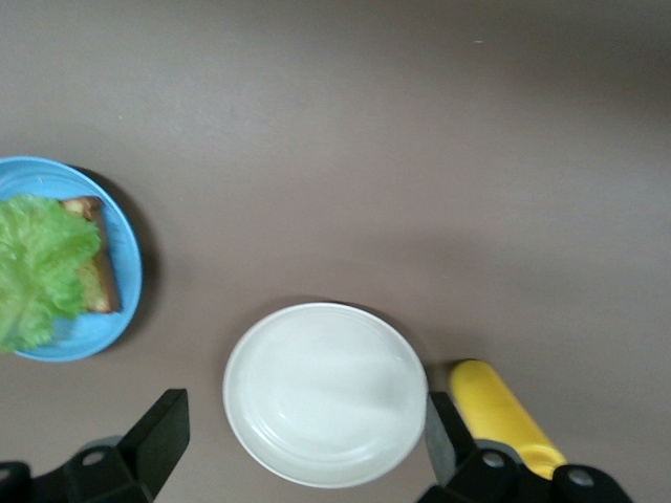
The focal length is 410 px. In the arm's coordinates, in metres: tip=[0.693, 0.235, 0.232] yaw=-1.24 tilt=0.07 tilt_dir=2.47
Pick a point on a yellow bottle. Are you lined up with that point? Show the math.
Yellow bottle: at (502, 414)
Where the gripper would land: (337, 277)
Error right in the image ≈ 0.131 m
Error up in the image ≈ -0.089 m
Image right, in the arm's axes = (cos(yaw), sin(yaw)) = (cos(-1.24), sin(-1.24)) = (0.325, -0.946)
Image up, in the arm's axes = (-sin(yaw), cos(yaw)) = (0.946, 0.325)
Move = error right × image right + error up × image up = 0.131 × (0.325, -0.946) + (-0.089) × (0.946, 0.325) = (-0.042, -0.153) m
Target = tip + move = (0.693, 0.235) + (-0.042, -0.153) = (0.651, 0.082) m
Length of the move = √((-0.042)² + (-0.153)²) = 0.159 m
Lined up (within 0.02 m)? 0.159 ≥ 0.02, so no
